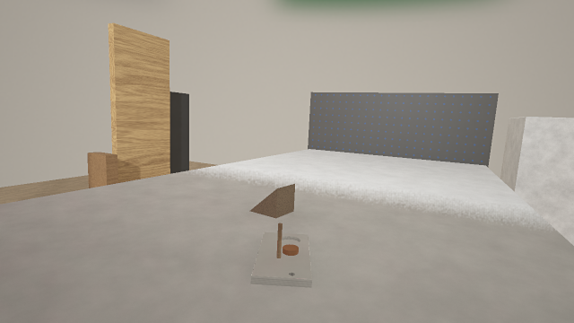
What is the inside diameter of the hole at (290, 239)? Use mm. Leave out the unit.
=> 30
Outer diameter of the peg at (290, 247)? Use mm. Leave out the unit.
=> 21
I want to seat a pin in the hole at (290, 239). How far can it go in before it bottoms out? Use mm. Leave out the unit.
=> 5
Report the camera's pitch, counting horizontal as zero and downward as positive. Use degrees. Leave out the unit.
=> 8
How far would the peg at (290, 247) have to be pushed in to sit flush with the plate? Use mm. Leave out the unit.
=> 6
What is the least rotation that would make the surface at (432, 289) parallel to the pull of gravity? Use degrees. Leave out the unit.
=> 90
